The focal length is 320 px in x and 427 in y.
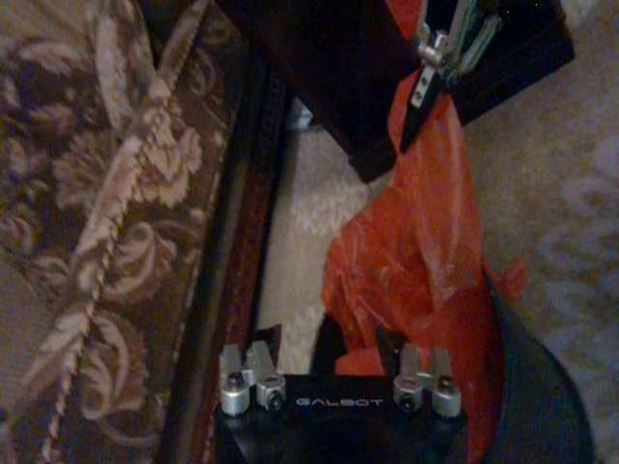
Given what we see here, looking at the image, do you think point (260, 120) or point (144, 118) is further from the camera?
point (260, 120)

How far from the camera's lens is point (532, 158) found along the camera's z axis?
532mm

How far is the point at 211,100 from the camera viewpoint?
0.856 meters

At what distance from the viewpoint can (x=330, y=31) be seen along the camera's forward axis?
57.4 centimetres

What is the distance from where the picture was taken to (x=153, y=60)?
3.485 ft

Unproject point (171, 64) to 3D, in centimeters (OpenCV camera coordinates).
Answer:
(-38.5, -35.0, 85.0)

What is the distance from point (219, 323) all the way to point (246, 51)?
2.110ft

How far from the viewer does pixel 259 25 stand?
59.0 cm

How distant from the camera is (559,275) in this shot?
446 mm

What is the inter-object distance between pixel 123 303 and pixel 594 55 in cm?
88.4

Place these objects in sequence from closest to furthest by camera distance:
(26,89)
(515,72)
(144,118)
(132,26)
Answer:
(515,72), (144,118), (132,26), (26,89)

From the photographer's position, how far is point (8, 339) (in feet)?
3.558

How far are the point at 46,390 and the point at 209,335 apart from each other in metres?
0.320

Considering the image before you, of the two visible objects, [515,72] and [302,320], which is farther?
[302,320]

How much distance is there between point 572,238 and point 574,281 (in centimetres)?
5.1

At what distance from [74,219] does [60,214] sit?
47mm

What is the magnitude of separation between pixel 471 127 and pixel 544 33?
0.161m

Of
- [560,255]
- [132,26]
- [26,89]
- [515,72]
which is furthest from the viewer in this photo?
[26,89]

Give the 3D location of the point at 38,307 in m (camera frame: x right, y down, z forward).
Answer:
(-0.997, 0.195, 1.131)

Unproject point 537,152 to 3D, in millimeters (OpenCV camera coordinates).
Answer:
(378, -107, 529)

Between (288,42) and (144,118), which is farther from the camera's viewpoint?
(144,118)

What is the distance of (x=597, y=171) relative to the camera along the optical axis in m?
0.456

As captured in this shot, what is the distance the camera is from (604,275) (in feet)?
1.349
